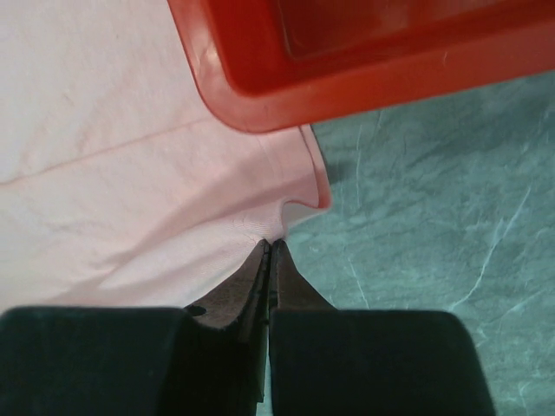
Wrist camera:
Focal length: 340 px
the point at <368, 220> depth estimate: 8.2 in.
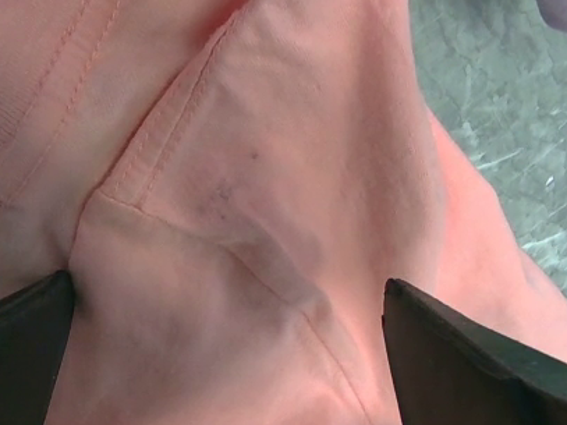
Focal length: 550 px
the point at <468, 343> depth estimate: 3.9 in.
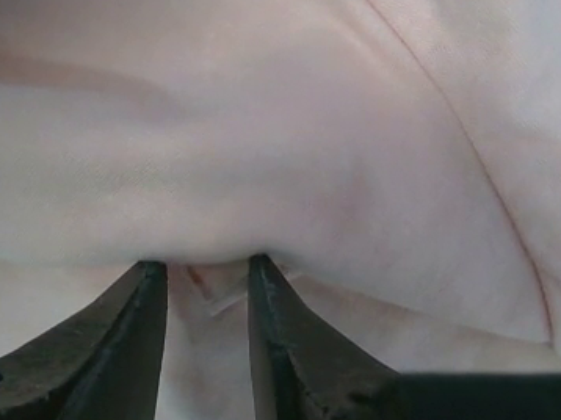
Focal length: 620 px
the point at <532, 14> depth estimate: 5.2 in.
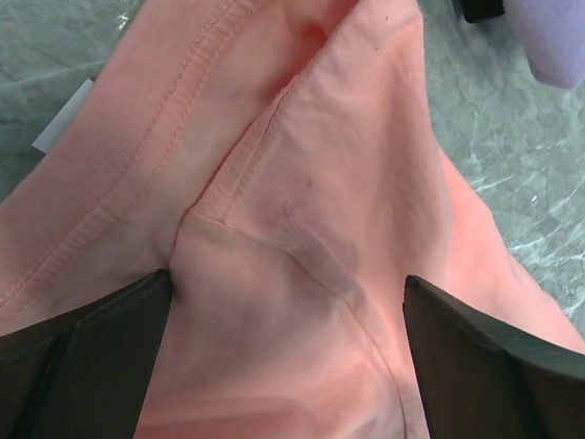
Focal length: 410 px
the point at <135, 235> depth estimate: 5.4 in.
